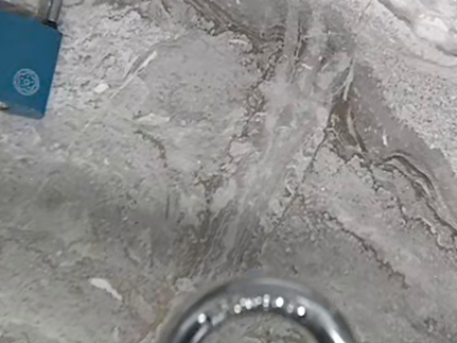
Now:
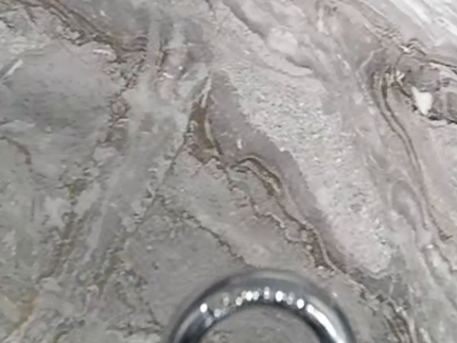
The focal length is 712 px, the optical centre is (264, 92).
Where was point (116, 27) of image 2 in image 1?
[252, 15]
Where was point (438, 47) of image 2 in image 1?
out of view
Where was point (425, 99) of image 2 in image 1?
out of view
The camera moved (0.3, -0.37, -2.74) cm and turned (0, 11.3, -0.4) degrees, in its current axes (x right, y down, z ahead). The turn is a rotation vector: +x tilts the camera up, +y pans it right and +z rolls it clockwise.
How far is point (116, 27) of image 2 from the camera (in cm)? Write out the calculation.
Match in image 1: (252, 15)
Lens distortion: small, but non-square pixels can throw off triangulation
Depth ≈ 37.4 cm
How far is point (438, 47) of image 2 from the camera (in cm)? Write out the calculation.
Match in image 1: out of view, so can't triangulate
Depth ≈ 54.3 cm
